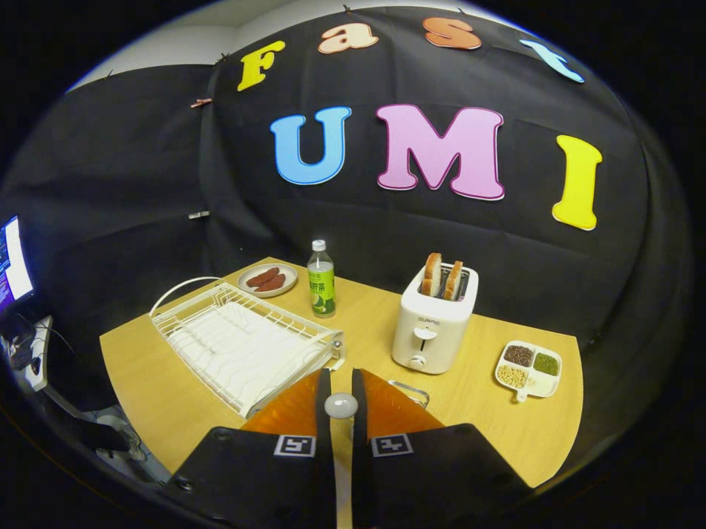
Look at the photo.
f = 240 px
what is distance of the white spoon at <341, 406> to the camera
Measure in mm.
The white spoon at <341, 406> sits about 86 millimetres away.
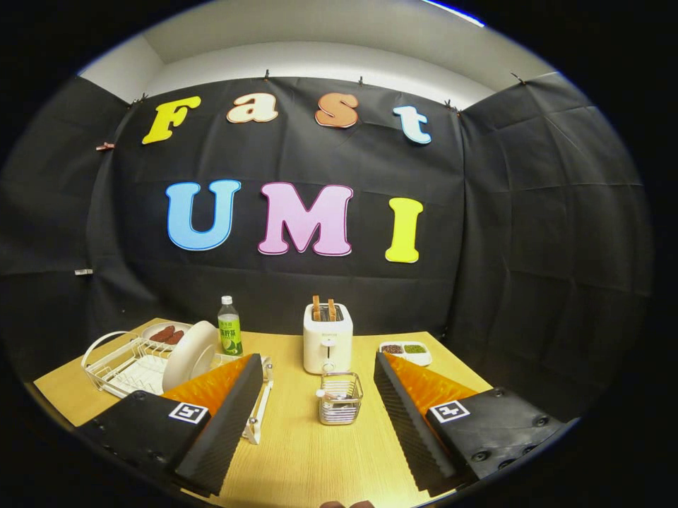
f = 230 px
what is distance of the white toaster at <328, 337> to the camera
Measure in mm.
The white toaster at <328, 337> sits about 505 millimetres away.
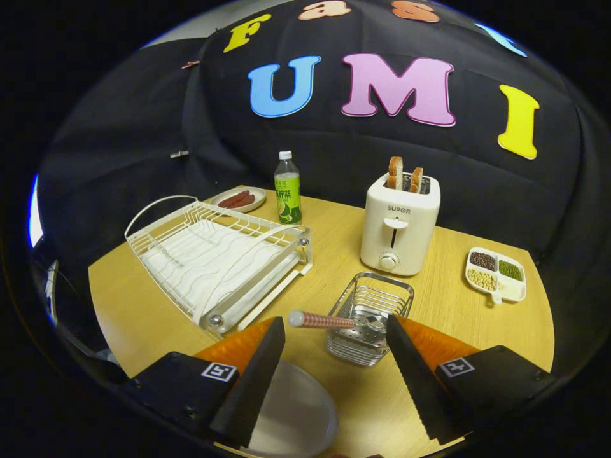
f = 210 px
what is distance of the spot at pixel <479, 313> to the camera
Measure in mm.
The spot at pixel <479, 313> sits about 225 millimetres away.
